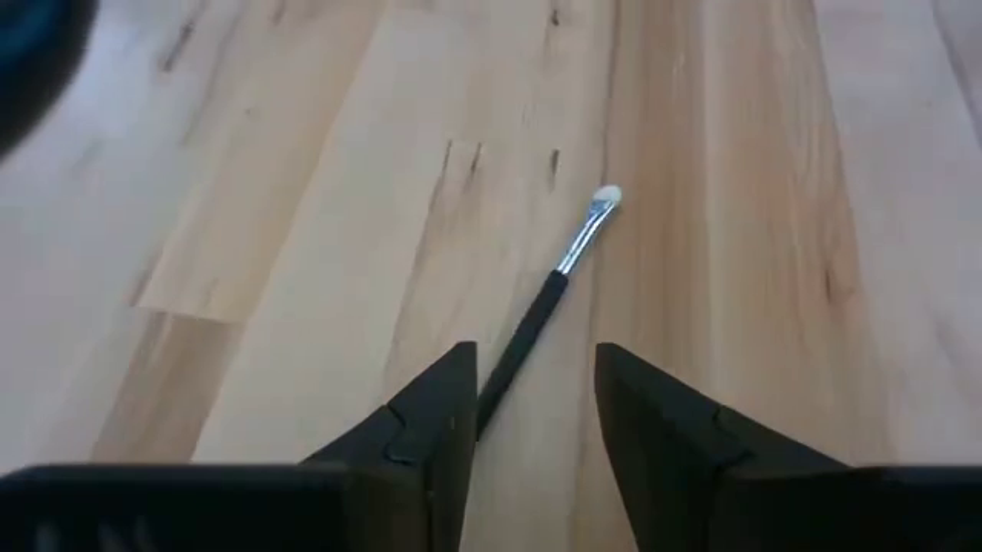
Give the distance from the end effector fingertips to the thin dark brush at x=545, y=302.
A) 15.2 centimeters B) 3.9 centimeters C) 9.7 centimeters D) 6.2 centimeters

B

